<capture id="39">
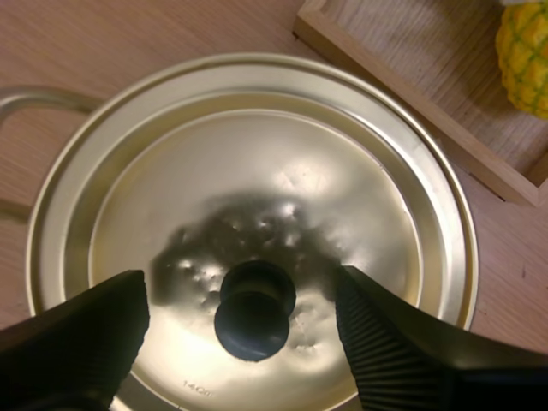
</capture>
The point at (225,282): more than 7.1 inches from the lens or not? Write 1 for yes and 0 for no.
0
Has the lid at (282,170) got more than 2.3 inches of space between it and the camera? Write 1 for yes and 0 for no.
1
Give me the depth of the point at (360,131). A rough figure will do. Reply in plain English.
It's 5 inches away.
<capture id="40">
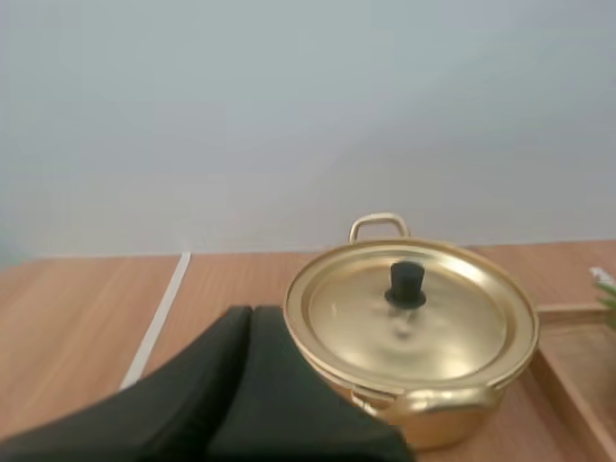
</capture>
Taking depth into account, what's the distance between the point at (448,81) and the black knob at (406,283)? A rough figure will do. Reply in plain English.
Close to 10 inches.
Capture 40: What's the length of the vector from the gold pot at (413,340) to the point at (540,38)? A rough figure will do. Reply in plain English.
That's roughly 13 inches.
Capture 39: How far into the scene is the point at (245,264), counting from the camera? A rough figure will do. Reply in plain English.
Close to 5 inches.
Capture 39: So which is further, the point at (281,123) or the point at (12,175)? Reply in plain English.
The point at (12,175) is further away.
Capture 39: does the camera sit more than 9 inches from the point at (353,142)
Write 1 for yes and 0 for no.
0
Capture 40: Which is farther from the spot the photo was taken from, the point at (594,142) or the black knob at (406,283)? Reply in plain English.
The point at (594,142), by depth.
